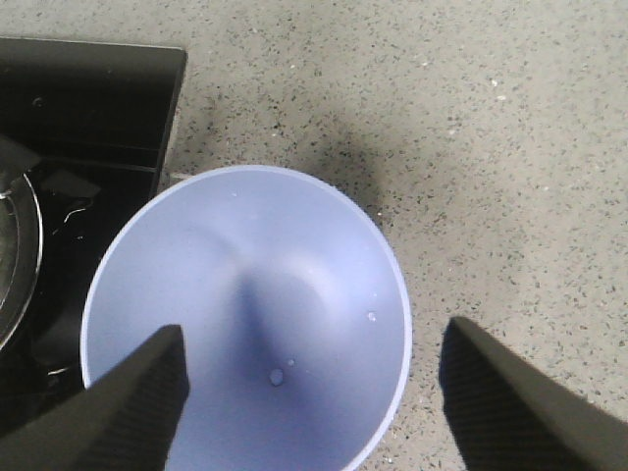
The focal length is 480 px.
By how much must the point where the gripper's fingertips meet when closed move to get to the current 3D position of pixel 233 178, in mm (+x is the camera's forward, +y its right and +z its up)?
(116, -42, 55)

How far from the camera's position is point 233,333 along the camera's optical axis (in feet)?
0.900

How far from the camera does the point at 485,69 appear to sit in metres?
0.302

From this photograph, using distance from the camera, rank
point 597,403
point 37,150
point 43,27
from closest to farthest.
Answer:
point 597,403
point 37,150
point 43,27

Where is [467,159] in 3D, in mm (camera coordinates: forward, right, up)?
(290, 90, 40)

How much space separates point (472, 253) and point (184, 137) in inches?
7.78

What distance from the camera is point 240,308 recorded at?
0.276m

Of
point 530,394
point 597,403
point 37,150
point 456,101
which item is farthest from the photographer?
point 37,150

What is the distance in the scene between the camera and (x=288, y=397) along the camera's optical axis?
25.8 centimetres

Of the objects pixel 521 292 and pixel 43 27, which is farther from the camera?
pixel 43 27

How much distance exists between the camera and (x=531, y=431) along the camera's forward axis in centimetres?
7.5

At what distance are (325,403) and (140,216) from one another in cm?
12.9

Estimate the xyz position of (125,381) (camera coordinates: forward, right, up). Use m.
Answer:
(0.086, -0.034, -0.028)

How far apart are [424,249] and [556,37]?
0.157 m

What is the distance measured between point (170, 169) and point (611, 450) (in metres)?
0.295

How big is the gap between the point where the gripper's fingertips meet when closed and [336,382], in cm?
13.8

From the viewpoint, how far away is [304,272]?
270mm

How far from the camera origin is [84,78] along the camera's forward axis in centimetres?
33.9

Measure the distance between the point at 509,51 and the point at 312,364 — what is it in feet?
0.738

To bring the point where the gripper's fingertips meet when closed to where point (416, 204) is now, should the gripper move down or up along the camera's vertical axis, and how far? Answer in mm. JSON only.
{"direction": "up", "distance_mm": 44}

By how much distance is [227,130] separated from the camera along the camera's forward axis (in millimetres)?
318

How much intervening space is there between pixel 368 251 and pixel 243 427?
0.110 m

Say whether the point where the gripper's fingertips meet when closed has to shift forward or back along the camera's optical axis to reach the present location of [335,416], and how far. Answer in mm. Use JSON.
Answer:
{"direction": "forward", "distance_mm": 109}

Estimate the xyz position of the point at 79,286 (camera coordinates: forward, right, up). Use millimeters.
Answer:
(303, -149, -38)

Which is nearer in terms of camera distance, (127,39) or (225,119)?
(225,119)

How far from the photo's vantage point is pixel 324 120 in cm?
30.9

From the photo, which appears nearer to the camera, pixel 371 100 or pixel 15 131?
pixel 371 100
